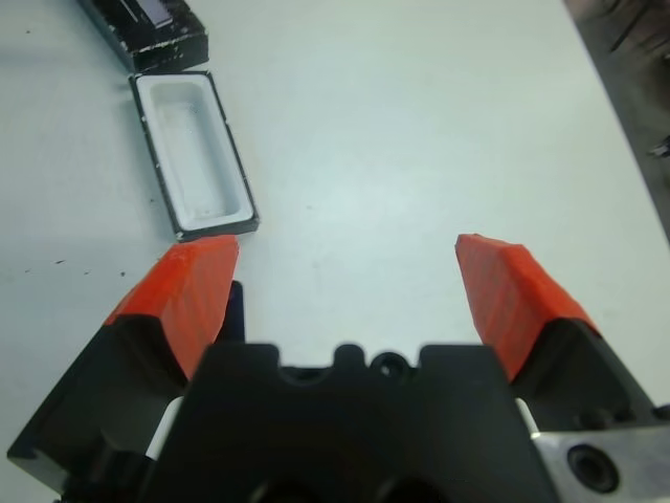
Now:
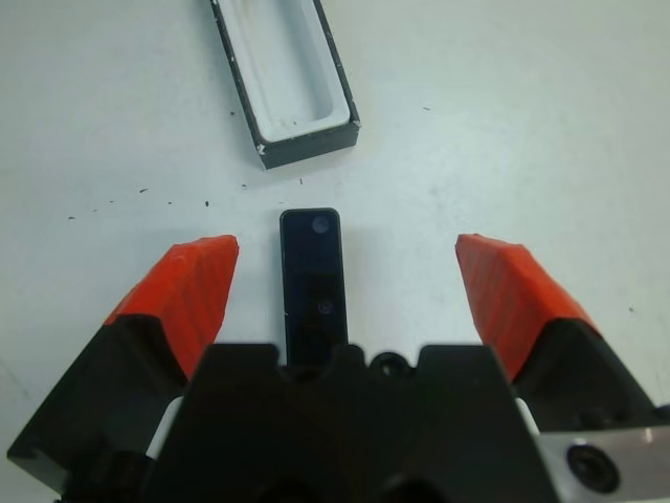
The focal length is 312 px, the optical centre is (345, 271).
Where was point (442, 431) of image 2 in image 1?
on the gripper
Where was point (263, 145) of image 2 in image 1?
[182, 232]
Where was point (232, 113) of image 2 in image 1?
[152, 200]
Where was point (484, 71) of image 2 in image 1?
[347, 187]
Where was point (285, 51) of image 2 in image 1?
[200, 158]
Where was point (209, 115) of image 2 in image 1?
[130, 201]
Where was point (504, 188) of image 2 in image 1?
[362, 266]
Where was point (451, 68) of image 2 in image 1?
[326, 183]
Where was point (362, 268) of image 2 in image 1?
[259, 326]
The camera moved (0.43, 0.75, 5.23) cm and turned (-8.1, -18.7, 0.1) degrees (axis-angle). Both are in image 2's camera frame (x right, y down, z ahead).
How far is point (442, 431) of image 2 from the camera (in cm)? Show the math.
Match in image 1: it moves with the camera, so can't triangulate
Estimated depth ≈ 4.7 cm
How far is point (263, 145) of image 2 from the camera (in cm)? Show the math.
Match in image 1: (182, 232)
Lens distortion: small
Without the rotation = (182, 232) rotated by (8.1, 18.7, -0.1) degrees = (294, 193)
Disparity in y = 193 - 145 = 48 px
Pixels from centre = 193 - 271 = -78 px
Depth = (focal length · move down - pixels from centre · move ahead) / disparity = (312 · 0.75 - (-78) · 5.23) / 48 = (234 - (-407.94)) / 48 = 641.94 / 48 = 13.4 cm
